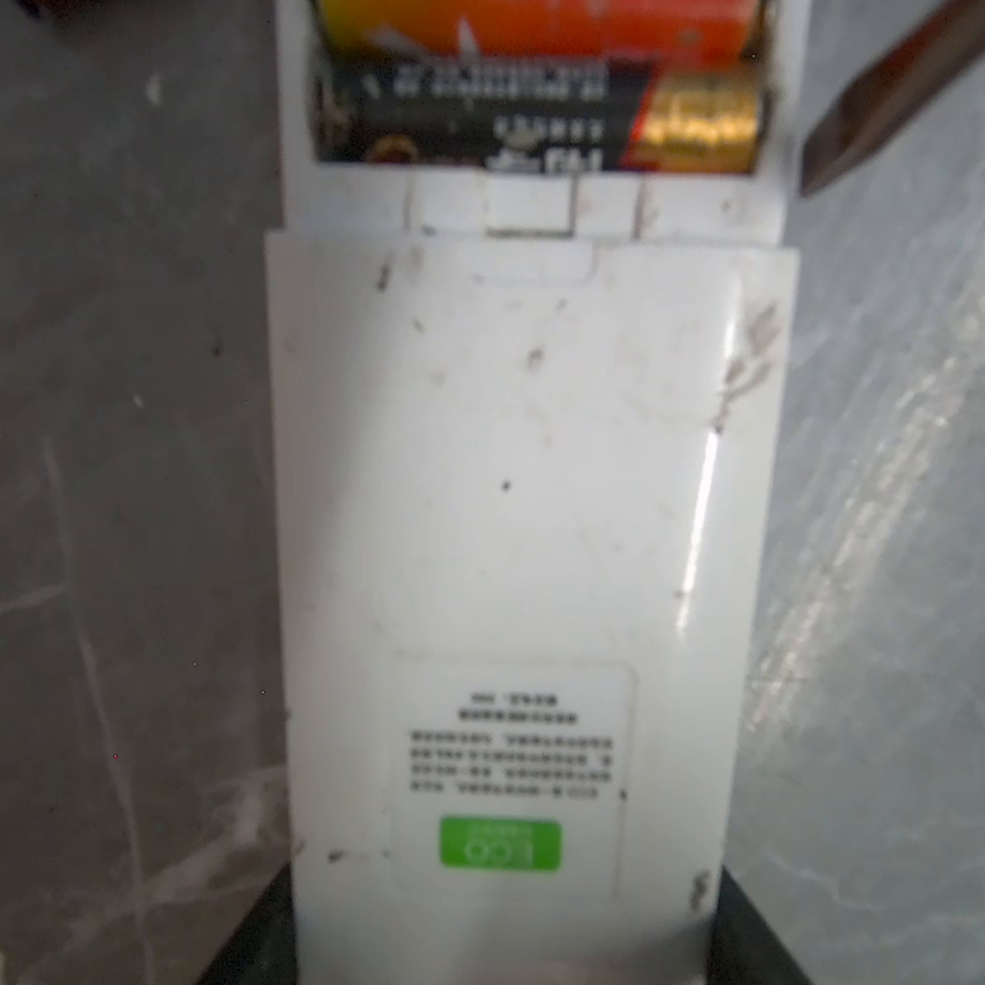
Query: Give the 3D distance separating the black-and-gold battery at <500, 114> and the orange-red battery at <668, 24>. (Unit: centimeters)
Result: 1.8
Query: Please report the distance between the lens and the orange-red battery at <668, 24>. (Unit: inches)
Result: 2.4
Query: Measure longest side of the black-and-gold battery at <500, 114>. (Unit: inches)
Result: 1.8
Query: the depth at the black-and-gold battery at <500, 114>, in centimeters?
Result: 6.4
